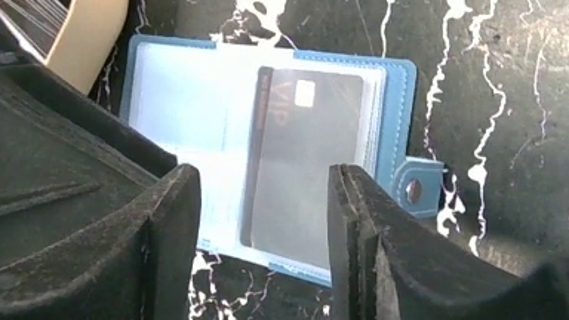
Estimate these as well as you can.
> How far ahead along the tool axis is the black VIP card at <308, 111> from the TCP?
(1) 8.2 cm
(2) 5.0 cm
1
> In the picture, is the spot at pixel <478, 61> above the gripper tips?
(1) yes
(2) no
1
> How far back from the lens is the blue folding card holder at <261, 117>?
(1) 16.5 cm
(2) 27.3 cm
2
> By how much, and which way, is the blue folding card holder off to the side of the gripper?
left by 0.6 cm
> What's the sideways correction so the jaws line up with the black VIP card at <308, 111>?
right by 1.6 cm
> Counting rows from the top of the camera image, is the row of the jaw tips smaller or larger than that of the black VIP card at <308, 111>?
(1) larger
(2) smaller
1
